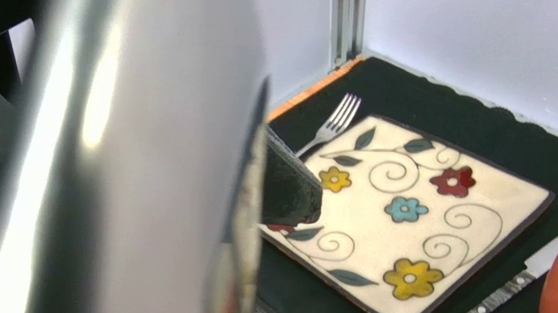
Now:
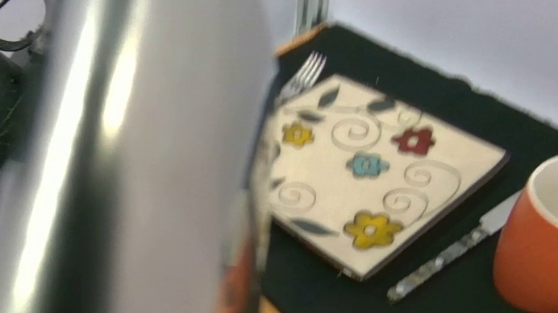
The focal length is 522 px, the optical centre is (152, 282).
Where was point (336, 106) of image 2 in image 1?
[373, 148]
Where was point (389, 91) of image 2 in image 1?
[426, 129]
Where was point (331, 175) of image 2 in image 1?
[369, 220]
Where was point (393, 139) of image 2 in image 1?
[431, 180]
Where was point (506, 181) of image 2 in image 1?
[552, 221]
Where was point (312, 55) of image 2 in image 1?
[347, 96]
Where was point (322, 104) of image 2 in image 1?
[358, 145]
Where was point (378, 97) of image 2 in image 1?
[415, 137]
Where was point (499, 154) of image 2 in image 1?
[543, 193]
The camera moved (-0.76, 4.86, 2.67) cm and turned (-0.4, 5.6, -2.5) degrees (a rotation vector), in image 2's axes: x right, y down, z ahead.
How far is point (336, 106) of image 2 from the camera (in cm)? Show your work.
Same point in image 1: (373, 148)
Lens distortion: small
Without the rotation = (373, 148) rotated by (0.4, -5.6, 2.5) degrees = (321, 157)
Shift in y = 157 - 106 = 51 px
Pixels from centre = 157 - 282 = -125 px
Depth = (focal length * move down - pixels from centre * move ahead) / shift = (522 * 4.86 - (-125) * 2.67) / 51 = (2536.92 - (-333.75)) / 51 = 2870.67 / 51 = 56.3 cm
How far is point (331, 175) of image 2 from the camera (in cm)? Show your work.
Same point in image 1: (369, 220)
Lens distortion: small
Without the rotation = (369, 220) rotated by (0.4, -5.6, 2.5) degrees = (314, 227)
Shift in y = 227 - 175 = 52 px
Pixels from centre = 227 - 282 = -55 px
Depth = (focal length * move down - pixels from centre * move ahead) / shift = (522 * 4.86 - (-55) * 2.67) / 52 = (2536.92 - (-146.85)) / 52 = 2683.77 / 52 = 51.6 cm
